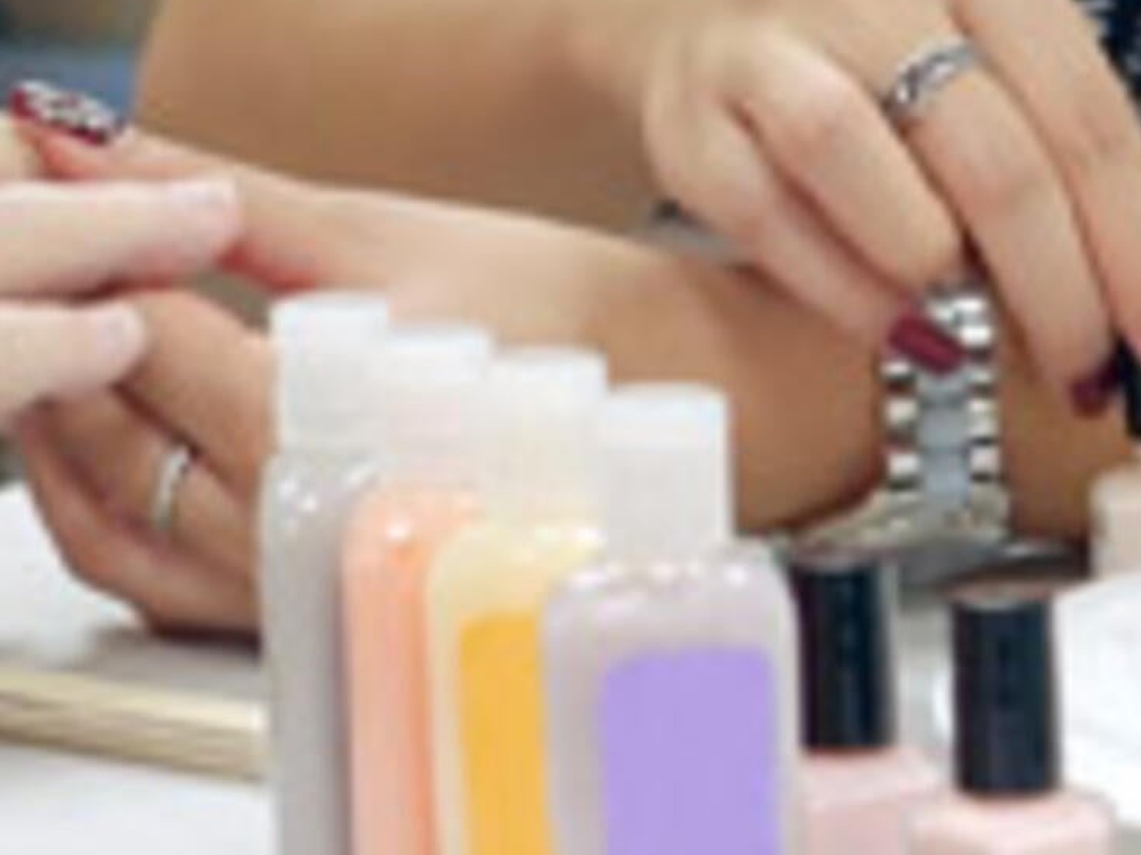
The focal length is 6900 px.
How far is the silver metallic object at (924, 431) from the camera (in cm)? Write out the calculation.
Edges: (933, 295), (931, 575)
True size ~ 5.6 cm
Apparent size = sqrt((933 - 931)**2 + (575 - 295)**2) = 280 px
Distance from the camera = focal length * true size / apparent size = 6900 * 5.6 / 280 = 138.0 cm
